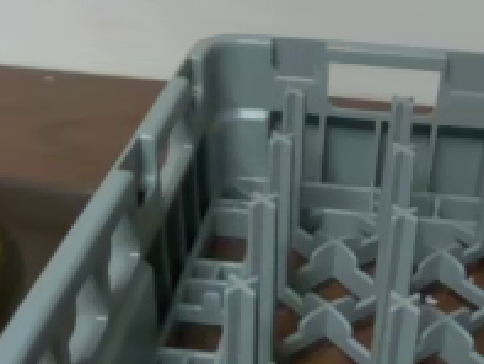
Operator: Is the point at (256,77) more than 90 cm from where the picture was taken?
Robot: No
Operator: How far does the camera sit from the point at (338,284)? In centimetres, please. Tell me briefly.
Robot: The camera depth at the point at (338,284) is 39.4 cm.
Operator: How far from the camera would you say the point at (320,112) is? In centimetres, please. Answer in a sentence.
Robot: The point at (320,112) has a depth from the camera of 44.7 cm.
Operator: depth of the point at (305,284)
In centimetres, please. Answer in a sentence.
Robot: As far as I can tell, the point at (305,284) is 39.0 cm from the camera.
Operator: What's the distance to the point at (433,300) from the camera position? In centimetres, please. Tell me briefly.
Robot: The point at (433,300) is at a depth of 38.8 cm.
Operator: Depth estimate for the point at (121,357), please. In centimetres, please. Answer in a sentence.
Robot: Along the camera's viewing axis, the point at (121,357) is 28.9 cm out.
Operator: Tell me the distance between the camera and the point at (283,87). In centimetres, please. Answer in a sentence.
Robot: Seen from the camera, the point at (283,87) lies at a depth of 44.5 cm.
